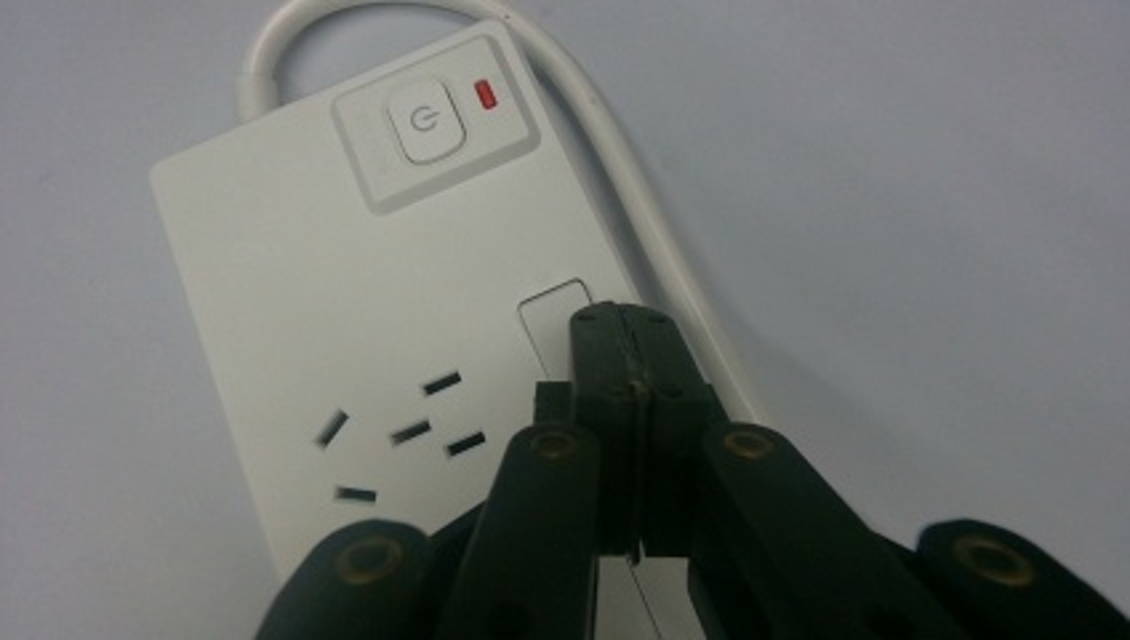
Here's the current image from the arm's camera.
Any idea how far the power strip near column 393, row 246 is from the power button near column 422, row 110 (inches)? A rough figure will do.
1 in
